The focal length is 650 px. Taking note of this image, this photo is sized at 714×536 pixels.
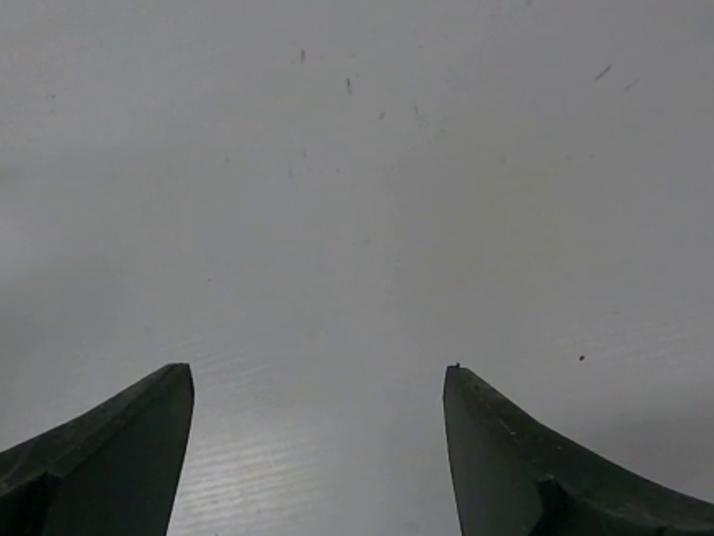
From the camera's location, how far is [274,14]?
16.35 inches

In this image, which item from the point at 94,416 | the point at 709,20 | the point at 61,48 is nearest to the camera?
the point at 94,416

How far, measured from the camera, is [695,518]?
66mm

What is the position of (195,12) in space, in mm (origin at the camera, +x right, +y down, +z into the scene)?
(-104, -164, 421)

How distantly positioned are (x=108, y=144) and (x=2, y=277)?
10.2 centimetres

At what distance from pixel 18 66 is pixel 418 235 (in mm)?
284

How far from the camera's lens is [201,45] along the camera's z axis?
0.413 metres

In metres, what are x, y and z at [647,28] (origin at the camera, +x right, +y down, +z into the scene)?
(0.171, -0.141, 0.391)

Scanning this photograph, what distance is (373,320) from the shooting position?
1.147ft

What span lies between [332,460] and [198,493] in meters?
0.072

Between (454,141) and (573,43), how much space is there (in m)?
0.095

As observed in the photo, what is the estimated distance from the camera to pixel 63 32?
0.425 metres

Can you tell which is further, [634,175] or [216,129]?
[216,129]

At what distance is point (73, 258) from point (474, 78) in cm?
25.9

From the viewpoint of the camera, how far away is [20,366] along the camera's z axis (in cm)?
35.7

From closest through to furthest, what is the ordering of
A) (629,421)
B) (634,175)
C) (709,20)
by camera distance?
(629,421), (634,175), (709,20)

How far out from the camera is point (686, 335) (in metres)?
0.335

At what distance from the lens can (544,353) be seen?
1.107 ft

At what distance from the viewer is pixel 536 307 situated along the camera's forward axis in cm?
34.5

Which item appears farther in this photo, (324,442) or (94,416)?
(324,442)

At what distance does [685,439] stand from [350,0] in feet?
1.041

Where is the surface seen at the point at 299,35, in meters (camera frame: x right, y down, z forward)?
(-0.036, -0.145, 0.409)

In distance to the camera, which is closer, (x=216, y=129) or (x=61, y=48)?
(x=216, y=129)
